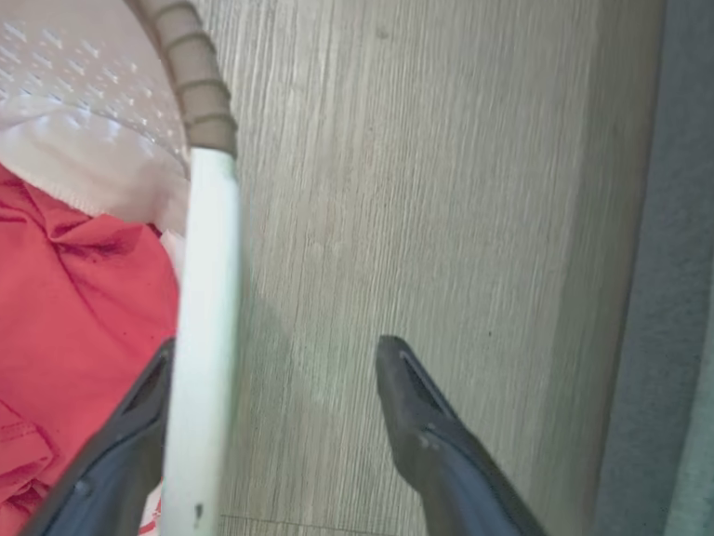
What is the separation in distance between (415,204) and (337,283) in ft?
0.200

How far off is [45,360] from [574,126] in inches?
11.34

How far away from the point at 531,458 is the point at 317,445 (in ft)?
0.377

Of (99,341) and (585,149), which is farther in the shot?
(585,149)

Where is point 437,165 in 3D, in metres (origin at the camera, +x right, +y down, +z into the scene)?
(0.043, -0.057, 0.266)

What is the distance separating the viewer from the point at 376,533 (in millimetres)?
253

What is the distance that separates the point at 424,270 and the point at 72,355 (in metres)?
0.180

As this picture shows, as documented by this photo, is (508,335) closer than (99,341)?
No

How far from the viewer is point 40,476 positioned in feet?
0.554

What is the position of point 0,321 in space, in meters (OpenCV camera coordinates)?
(-0.144, 0.022, 0.165)

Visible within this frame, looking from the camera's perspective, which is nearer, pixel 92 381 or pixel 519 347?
pixel 92 381

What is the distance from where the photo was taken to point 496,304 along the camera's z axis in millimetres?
266

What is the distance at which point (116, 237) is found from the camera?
0.194 m

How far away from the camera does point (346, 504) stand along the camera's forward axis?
0.826 ft

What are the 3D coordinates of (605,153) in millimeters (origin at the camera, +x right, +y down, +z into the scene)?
(133, -62, 274)

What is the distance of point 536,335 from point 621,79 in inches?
5.84

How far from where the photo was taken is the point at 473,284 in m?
0.265

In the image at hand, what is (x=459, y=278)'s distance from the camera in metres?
0.264

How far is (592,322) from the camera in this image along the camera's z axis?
26.8cm

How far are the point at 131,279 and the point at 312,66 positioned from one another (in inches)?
6.21

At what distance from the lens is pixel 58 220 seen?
7.22 inches
